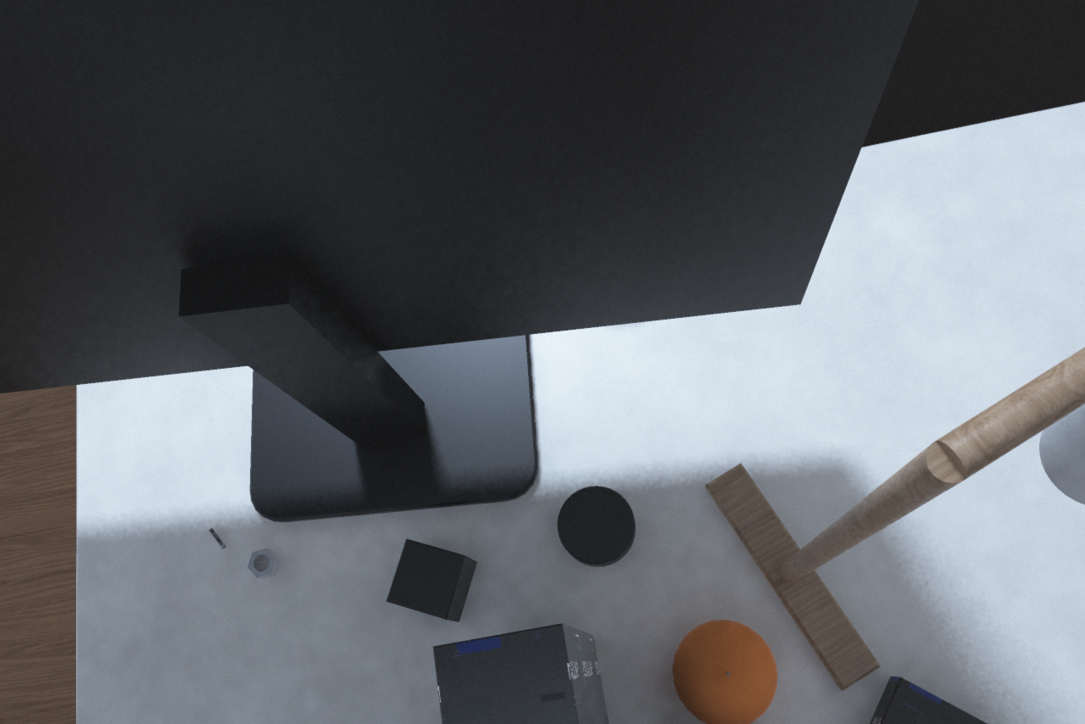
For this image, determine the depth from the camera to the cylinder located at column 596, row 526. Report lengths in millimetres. approx. 648 mm
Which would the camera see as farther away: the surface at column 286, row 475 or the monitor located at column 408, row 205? the surface at column 286, row 475
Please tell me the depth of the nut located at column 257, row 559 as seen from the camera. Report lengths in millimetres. approx. 687 mm
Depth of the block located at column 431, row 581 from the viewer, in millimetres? approx. 629 mm
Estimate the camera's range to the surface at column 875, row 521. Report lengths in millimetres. approx. 364 mm
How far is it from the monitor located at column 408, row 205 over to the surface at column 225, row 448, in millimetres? approx. 388 mm
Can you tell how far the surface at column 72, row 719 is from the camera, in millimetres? approx. 1572 mm
